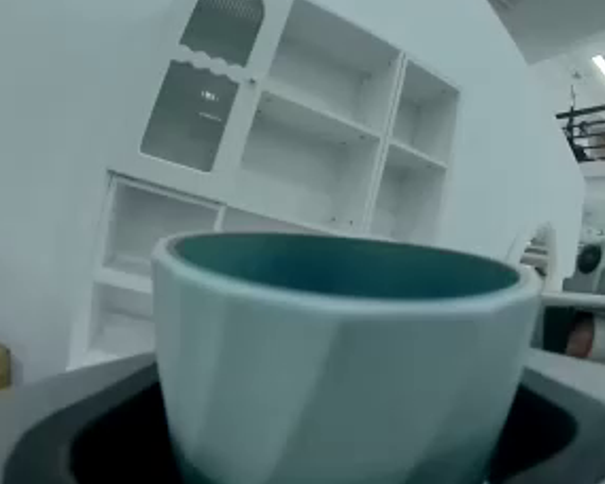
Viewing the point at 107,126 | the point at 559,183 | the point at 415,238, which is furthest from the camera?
the point at 559,183

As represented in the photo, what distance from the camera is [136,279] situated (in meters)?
0.77

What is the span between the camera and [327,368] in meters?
0.07

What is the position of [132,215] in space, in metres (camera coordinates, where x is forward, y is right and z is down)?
(0.902, -0.507, -0.068)

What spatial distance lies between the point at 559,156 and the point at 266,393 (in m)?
2.23

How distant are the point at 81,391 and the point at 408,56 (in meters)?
1.09

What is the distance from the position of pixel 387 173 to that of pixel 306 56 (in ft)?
1.67

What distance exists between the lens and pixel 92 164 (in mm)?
823

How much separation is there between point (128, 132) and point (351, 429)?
0.77 meters

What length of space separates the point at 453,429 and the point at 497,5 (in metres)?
5.40

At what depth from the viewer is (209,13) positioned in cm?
66.5

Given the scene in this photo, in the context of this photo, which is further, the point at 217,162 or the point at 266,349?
the point at 217,162

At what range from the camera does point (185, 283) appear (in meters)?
0.07

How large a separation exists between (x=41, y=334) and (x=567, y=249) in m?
2.62

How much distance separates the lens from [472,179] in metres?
1.30

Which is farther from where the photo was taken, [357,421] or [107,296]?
[107,296]

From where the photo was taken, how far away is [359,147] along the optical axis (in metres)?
0.98

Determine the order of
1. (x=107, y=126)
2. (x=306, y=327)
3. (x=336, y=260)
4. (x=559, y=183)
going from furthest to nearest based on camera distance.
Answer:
1. (x=559, y=183)
2. (x=107, y=126)
3. (x=336, y=260)
4. (x=306, y=327)

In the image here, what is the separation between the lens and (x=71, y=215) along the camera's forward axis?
82.6 centimetres

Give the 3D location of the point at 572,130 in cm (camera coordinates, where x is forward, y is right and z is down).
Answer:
(323.9, 356.0, -135.3)

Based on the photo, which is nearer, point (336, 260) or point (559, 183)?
point (336, 260)

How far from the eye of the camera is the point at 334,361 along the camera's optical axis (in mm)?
65

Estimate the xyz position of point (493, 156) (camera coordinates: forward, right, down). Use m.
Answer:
(1.334, 0.910, -0.388)
